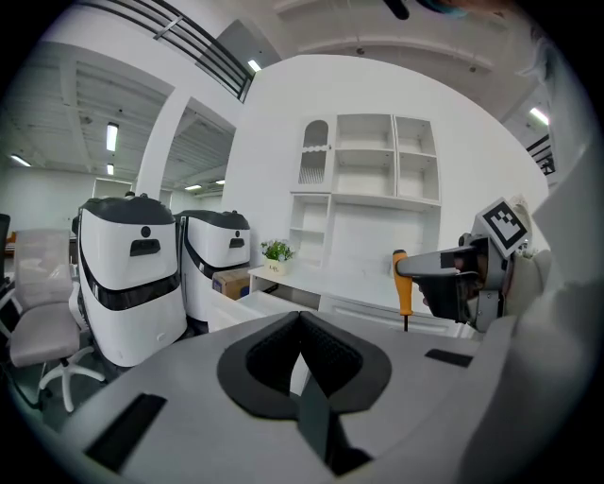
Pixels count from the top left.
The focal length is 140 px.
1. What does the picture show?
A fisheye view of a bright white room with a robot gripper holding an orange-handled screwdriver near a white desk with shelves, and two large black-and-white machines and an office chair to the left.
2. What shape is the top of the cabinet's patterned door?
Rounded arch
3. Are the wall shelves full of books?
No, the shelves are empty.
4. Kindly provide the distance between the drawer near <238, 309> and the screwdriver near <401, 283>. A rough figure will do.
44 cm
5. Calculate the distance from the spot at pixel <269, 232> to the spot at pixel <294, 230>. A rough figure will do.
40 cm
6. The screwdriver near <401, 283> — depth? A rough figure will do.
16 cm
